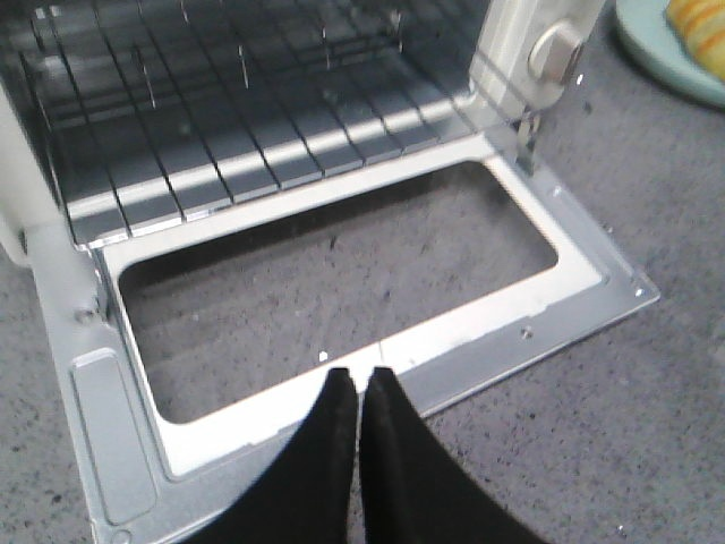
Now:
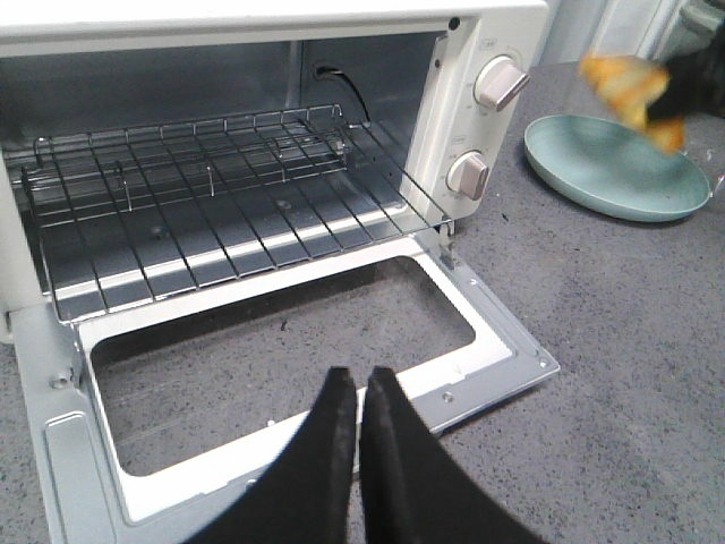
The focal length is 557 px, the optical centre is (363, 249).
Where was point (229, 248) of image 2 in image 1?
[267, 152]
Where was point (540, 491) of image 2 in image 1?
[629, 437]
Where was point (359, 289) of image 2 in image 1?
[418, 200]
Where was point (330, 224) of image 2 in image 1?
[386, 120]
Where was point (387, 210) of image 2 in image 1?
[454, 101]
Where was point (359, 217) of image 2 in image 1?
[421, 110]
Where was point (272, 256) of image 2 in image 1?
[318, 161]
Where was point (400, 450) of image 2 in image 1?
on the gripper
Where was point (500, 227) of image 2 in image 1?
[582, 119]
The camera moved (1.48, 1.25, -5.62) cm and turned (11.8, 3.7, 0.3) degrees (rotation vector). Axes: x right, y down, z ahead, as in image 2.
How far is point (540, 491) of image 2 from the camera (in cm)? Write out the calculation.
Same point in image 1: (629, 437)
Lens distortion: small
Without the rotation = (629, 437) rotated by (-11.8, -3.7, -0.3) degrees = (610, 567)
Disparity in y = 567 - 491 = 76 px
Pixels from centre = 567 - 249 = 318 px
Depth = (focal length * move down - pixels from centre * move ahead) / disparity = (557 * 1.25 - 318 * (-5.62)) / 76 = (696.25 - (-1787.16)) / 76 = 2483.41 / 76 = 32.7 cm
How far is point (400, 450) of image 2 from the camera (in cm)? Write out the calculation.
Same point in image 1: it moves with the camera, so can't triangulate
Depth ≈ 8.0 cm
